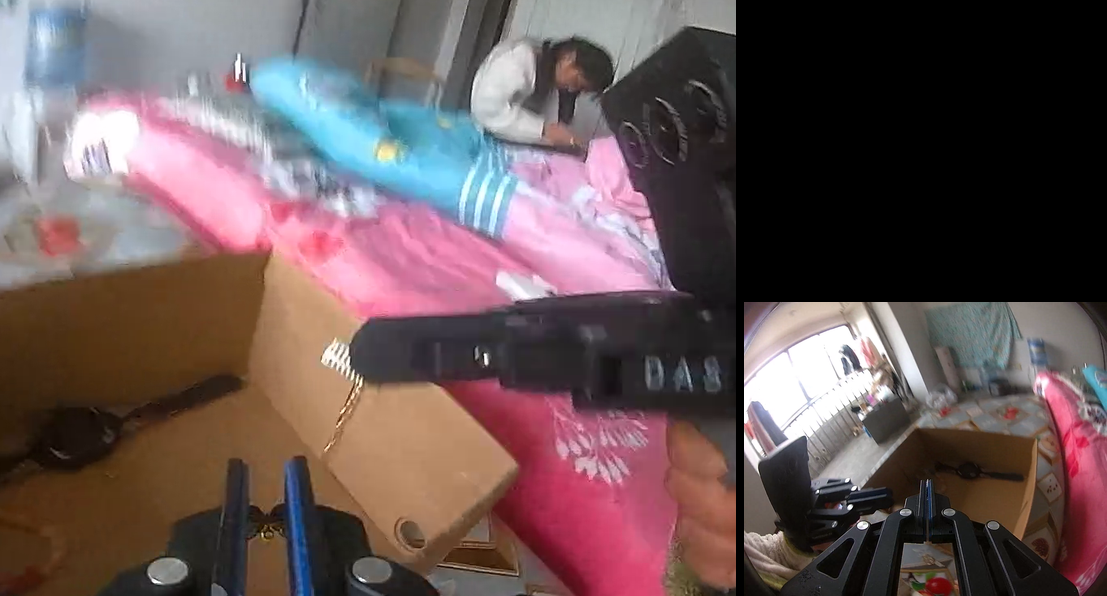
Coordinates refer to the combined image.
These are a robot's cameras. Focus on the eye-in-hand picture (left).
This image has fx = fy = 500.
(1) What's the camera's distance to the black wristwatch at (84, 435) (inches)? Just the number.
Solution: 10.4
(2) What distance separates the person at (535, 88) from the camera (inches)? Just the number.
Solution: 62.7
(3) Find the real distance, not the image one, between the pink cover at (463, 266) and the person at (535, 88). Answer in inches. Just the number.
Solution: 50.2
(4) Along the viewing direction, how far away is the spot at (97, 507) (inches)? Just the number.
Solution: 9.4
